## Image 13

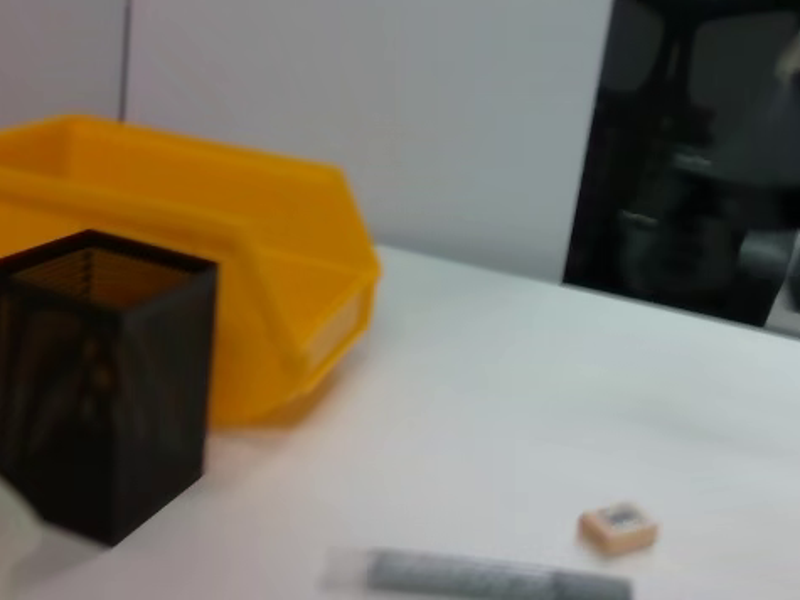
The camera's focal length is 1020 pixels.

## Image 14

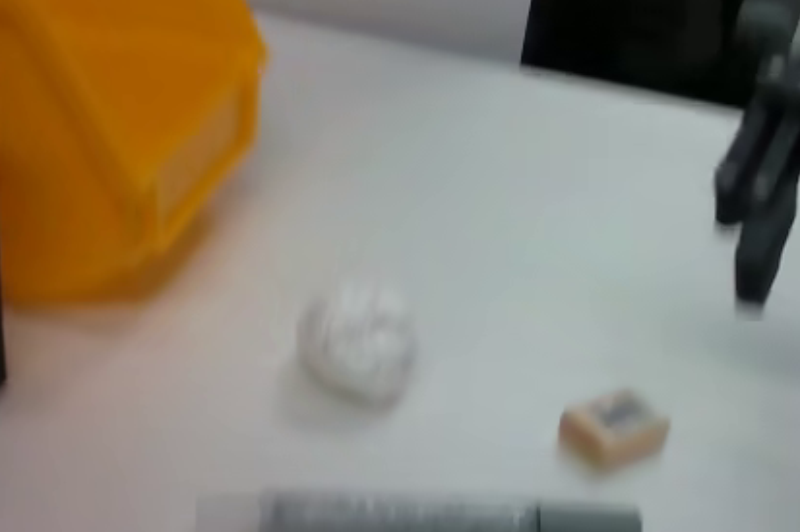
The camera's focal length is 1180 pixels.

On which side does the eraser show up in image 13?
Right.
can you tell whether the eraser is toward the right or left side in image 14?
Right.
